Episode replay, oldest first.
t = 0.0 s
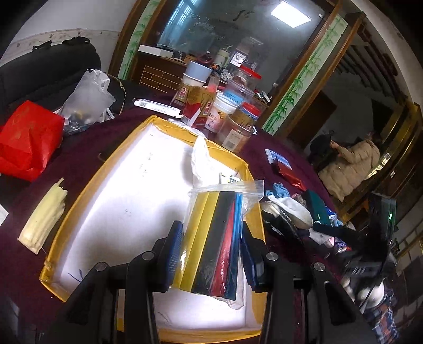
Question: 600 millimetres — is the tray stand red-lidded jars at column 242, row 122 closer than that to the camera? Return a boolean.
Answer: True

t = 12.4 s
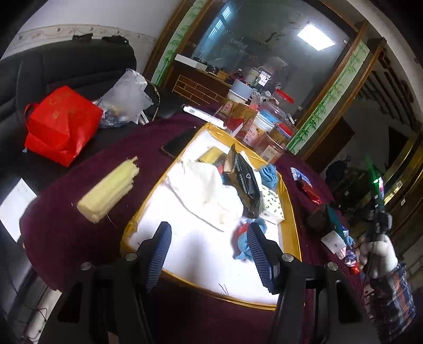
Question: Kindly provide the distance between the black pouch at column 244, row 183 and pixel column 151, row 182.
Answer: 147 millimetres

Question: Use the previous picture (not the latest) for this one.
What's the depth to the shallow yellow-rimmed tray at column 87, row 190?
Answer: 132 millimetres

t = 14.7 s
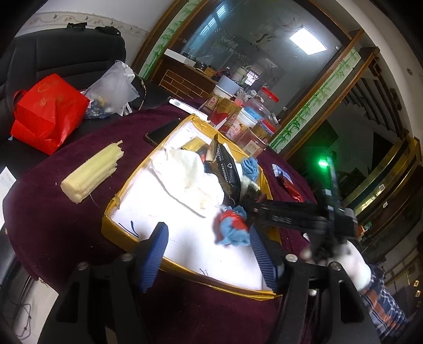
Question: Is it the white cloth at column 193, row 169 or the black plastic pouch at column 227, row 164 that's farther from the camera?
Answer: The black plastic pouch

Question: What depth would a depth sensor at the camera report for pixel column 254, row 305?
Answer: 164 millimetres

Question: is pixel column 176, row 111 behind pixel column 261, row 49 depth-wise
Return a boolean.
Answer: False

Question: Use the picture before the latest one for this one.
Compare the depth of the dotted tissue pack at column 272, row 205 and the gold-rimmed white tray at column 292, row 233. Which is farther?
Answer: The dotted tissue pack

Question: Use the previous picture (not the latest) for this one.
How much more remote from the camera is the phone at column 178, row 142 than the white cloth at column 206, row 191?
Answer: 90 millimetres

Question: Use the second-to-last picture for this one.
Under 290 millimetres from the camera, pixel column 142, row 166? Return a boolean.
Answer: True

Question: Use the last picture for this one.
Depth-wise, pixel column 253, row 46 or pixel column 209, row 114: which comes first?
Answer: Pixel column 209, row 114

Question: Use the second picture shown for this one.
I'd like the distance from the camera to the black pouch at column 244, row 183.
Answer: 263 millimetres

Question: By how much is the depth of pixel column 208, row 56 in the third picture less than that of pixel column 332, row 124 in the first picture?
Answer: 2647 millimetres

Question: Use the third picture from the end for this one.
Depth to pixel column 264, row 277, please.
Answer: 67 millimetres

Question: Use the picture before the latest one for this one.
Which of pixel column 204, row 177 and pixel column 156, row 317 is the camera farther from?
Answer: Pixel column 204, row 177

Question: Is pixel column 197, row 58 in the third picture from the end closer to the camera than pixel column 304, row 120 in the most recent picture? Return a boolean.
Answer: True

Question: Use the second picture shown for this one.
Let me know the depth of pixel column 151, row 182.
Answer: 214 millimetres

